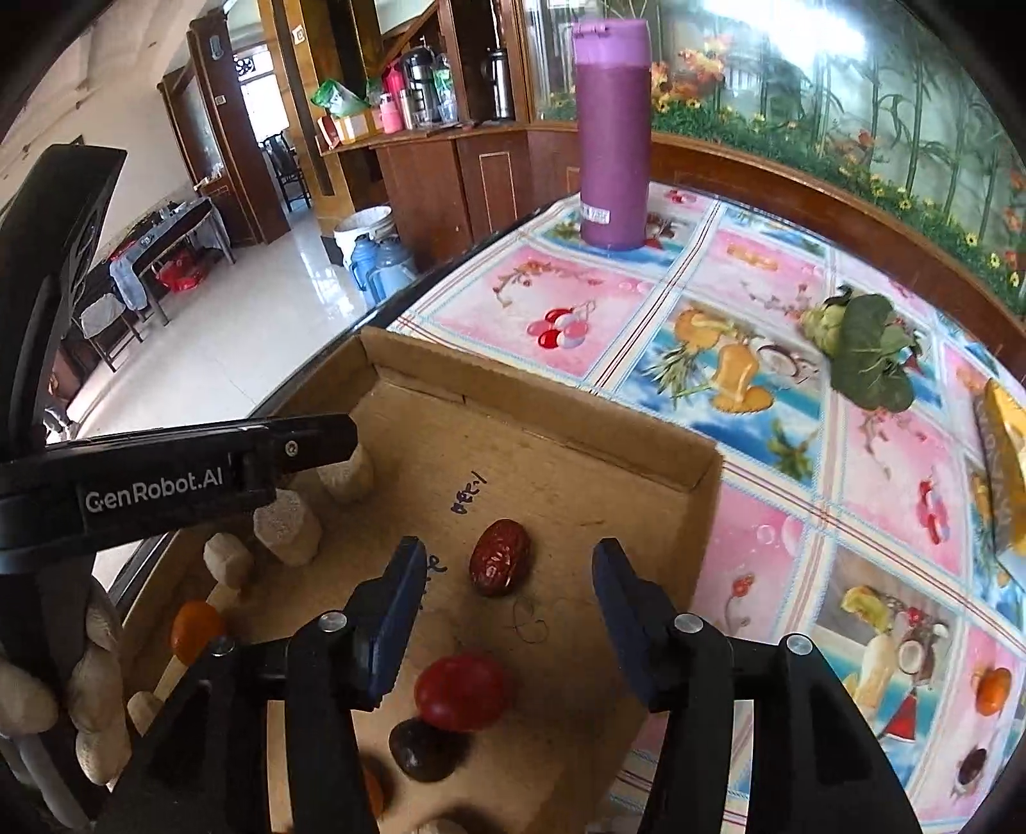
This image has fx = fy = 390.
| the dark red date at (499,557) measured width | 2.5 cm |
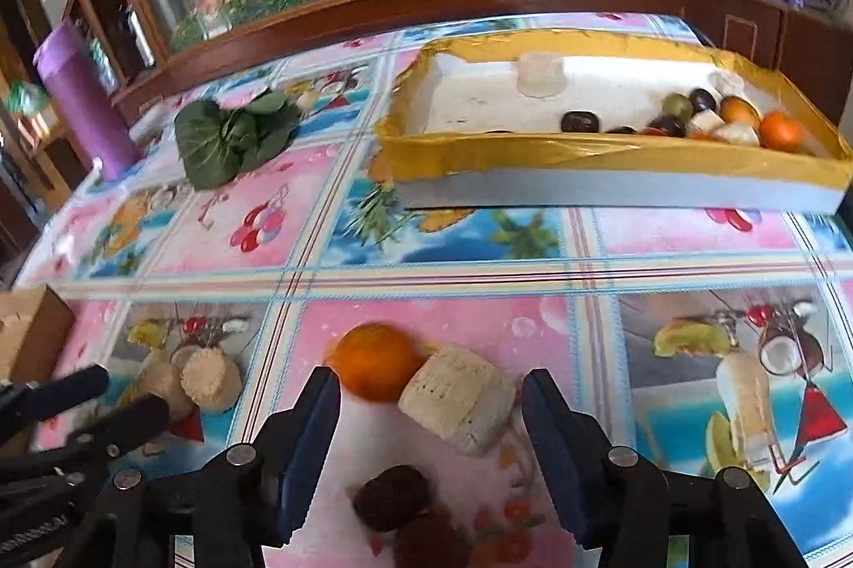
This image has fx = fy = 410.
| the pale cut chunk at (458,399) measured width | 3.5 cm |
